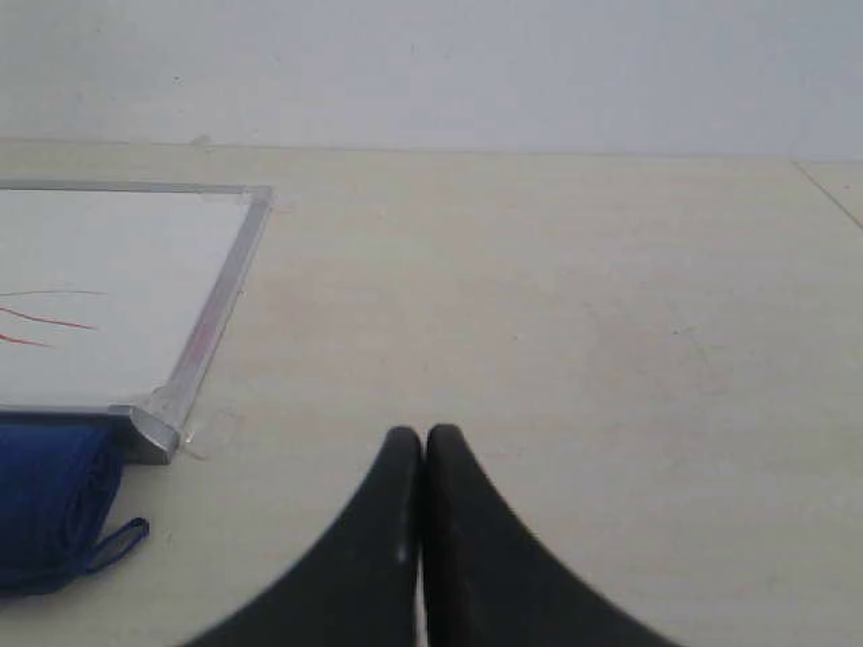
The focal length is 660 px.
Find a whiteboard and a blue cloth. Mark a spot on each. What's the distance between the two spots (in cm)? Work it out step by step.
Whiteboard: at (112, 272), depth ≈ 48.5 cm
Blue cloth: at (61, 471), depth ≈ 28.6 cm
Difference across the image ≈ 11.7 cm
Depth difference = 48.5 − 28.6 = 19.9 cm
Distance = √(difference across the image² + depth difference²) = √(11.7² + 19.9²) = 23.1 cm
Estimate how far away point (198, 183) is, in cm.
61.2
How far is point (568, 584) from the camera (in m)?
0.068
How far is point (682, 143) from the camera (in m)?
0.671
